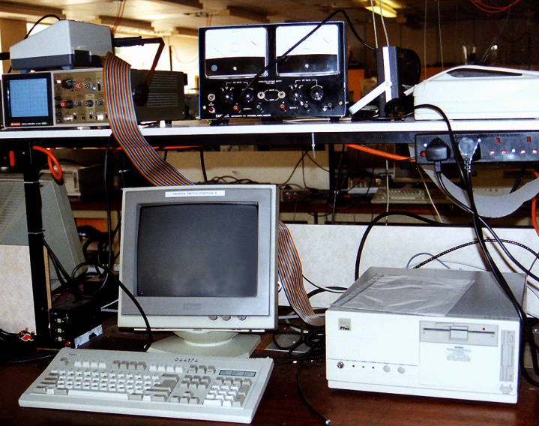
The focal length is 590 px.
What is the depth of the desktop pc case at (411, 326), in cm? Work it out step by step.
Endpoints: (325, 327), (520, 340)
Real size ≈ 35.7 cm
Size in pixels = sqrt((520 - 325)^2 + (340 - 327)^2) = 195 px
Distance = focal length * real size / size in pixels = 590 * 35.7 / 195 = 108.0 cm
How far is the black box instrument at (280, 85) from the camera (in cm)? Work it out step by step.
Endpoints: (199, 73), (346, 69)
Real size ≈ 33.3 cm
Size in pixels = sqrt((346 - 199)^2 + (73 - 69)^2) = 147 px
Distance = focal length * real size / size in pixels = 590 * 33.3 / 147 = 133.7 cm
